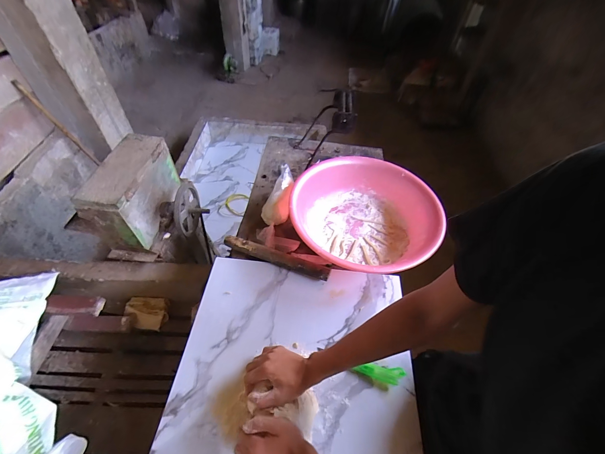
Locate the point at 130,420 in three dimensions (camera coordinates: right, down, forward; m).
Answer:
(-0.521, 0.586, 0.807)

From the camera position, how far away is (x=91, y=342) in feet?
3.045

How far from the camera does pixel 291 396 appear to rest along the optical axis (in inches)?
18.10

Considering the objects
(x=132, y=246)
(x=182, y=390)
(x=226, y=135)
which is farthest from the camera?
(x=226, y=135)

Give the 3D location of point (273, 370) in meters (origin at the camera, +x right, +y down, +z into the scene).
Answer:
(-0.052, 0.258, 0.481)

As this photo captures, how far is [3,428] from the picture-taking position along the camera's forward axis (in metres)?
0.591

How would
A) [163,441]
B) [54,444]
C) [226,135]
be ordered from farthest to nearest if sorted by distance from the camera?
1. [226,135]
2. [54,444]
3. [163,441]

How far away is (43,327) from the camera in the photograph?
0.806 meters

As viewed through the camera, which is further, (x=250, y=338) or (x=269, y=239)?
(x=269, y=239)

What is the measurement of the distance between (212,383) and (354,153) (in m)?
0.952

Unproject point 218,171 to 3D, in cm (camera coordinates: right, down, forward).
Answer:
(-70.8, -47.0, 225.3)

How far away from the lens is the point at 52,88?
1.323 metres

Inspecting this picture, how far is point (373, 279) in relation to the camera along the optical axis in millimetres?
712

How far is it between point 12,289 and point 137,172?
1.571 ft

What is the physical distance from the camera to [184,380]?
21.45 inches

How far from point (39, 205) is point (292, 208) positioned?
1.378 meters

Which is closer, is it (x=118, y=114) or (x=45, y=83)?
(x=45, y=83)

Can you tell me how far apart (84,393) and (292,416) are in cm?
79.8

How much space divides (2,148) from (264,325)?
153.1cm

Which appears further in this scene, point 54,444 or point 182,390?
point 54,444

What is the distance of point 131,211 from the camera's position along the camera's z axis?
820 millimetres

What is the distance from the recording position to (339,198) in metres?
0.917

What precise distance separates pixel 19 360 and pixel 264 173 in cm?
85.0
